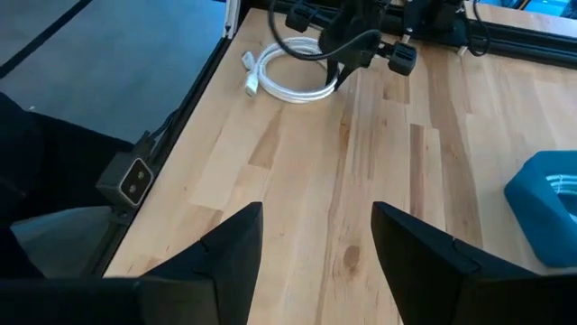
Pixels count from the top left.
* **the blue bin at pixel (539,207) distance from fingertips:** 0.34 meters
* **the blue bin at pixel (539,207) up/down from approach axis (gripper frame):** 0.10 meters down
